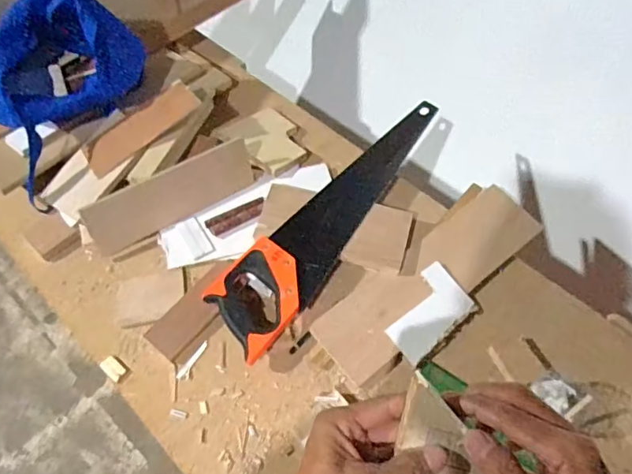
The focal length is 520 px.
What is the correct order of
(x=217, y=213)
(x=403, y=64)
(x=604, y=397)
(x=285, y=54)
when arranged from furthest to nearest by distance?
1. (x=285, y=54)
2. (x=403, y=64)
3. (x=217, y=213)
4. (x=604, y=397)

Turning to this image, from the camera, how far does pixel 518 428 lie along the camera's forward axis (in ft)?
1.101

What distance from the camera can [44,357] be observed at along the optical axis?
1546 millimetres

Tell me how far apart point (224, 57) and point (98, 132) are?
0.330 m

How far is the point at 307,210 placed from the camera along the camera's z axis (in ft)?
2.519

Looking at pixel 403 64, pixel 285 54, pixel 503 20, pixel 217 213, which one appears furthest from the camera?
pixel 285 54

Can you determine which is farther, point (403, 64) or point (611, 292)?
point (403, 64)

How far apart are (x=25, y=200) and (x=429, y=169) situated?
840mm

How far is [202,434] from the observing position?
0.640 meters

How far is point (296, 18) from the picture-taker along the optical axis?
132.6cm

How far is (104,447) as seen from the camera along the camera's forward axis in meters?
1.424

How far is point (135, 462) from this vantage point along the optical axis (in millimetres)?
1409

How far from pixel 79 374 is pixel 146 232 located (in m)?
0.988

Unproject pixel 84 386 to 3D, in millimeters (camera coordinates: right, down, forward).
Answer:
(-686, 444, 1544)

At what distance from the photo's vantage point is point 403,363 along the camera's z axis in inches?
26.92

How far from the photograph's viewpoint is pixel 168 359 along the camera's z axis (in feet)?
2.239

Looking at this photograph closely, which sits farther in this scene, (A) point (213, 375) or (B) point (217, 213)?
(B) point (217, 213)

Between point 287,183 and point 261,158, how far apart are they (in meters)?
0.071

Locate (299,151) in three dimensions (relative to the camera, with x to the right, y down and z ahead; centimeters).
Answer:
(-2.9, -14.9, 89.3)

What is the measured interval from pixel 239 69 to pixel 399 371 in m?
0.668

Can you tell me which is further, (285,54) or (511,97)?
(285,54)

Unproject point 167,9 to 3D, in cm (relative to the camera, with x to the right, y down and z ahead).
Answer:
(-29.4, -44.9, 102.0)

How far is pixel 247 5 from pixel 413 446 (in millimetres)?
1284
